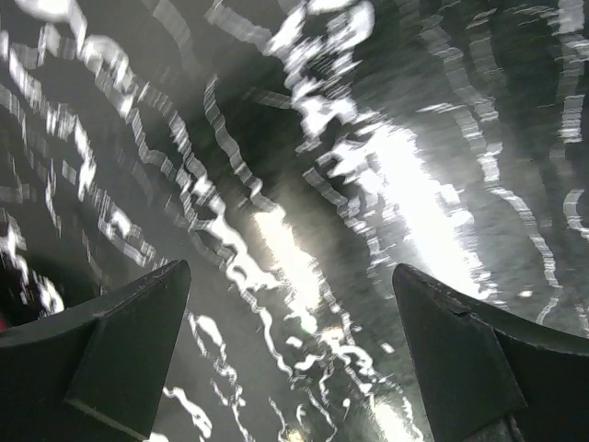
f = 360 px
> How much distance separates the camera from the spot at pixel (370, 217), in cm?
23.8cm
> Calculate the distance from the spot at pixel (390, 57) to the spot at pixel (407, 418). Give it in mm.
265mm
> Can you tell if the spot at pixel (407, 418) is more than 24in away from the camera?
No
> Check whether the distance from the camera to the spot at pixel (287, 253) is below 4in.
No
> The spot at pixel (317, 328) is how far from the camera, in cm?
26.5cm
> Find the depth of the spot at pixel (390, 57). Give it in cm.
20.9cm
